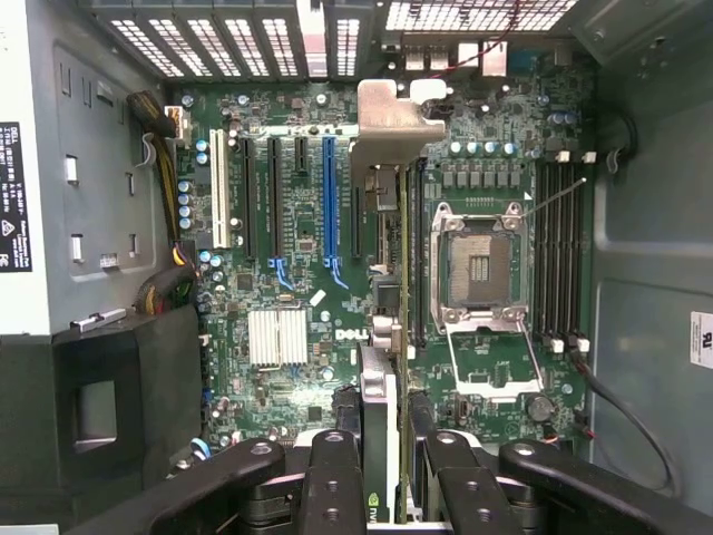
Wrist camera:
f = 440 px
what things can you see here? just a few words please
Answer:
computer case, motherboard, cpu socket, memory slots, expansion slots, heatsink, graphics card, black gripper
Quick one: the point at (684, 158) or the CPU socket near (480, 268), which is farther out from the camera?
Answer:
CPU socket near (480, 268)
Distance from camera to the point at (510, 322) minus distance to the point at (347, 62): what is it, in centimeters? A rough figure will do. Digits only.
Answer:
4
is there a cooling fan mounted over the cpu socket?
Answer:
no, there's no fan over the cpu socket.
Depth to the point at (623, 142), please. I need it in centimeters. A rough figure will do. Digits only.
Answer:
31
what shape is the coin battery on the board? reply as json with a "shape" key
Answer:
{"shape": "round"}
How far is the point at (238, 88) from where the picture was taken, in centimeters? A rough figure will do. Digits only.
Answer:
33
